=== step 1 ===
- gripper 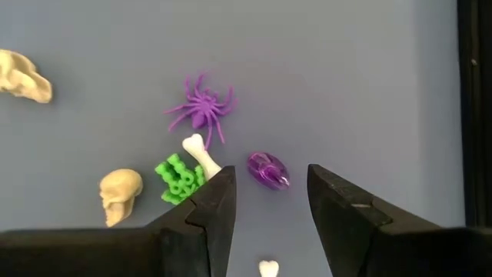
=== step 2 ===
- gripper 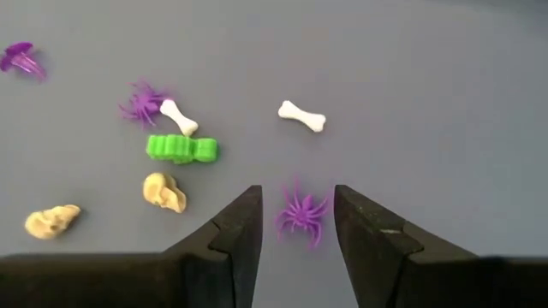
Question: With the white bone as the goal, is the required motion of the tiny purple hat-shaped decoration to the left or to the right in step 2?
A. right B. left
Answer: A

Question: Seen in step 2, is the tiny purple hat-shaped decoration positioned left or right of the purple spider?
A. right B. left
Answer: B

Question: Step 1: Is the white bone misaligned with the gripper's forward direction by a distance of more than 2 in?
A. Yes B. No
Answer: B

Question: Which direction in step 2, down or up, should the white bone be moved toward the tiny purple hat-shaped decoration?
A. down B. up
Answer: B

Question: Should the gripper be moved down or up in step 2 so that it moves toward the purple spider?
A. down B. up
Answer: B

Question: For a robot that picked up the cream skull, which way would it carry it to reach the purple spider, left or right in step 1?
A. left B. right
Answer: B

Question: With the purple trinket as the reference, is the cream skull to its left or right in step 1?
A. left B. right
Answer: A

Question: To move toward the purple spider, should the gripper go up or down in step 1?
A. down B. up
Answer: B

